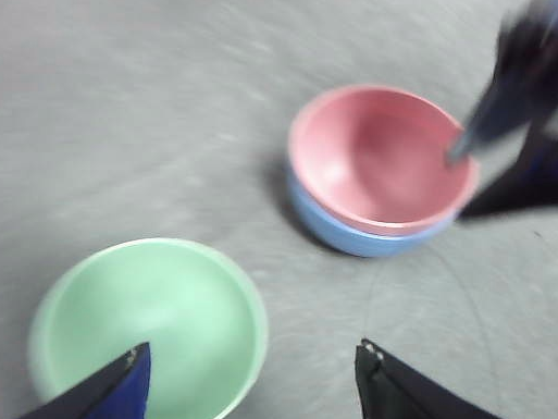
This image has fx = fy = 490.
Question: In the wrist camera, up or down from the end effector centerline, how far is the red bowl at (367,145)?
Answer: up: 0.4 cm

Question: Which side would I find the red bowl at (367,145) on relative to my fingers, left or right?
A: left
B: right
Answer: B: right

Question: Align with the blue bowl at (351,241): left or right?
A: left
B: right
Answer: B: right

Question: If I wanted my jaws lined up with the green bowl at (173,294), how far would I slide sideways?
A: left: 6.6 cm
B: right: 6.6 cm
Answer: A: left: 6.6 cm

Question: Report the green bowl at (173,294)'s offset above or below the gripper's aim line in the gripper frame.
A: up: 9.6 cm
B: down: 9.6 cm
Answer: B: down: 9.6 cm

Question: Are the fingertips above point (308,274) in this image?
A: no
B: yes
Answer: A: no

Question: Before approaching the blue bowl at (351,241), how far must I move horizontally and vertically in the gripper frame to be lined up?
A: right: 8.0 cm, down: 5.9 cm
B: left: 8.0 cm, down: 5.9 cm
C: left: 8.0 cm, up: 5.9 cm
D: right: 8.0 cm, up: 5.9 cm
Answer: A: right: 8.0 cm, down: 5.9 cm

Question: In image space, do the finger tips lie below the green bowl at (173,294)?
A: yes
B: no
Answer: A: yes

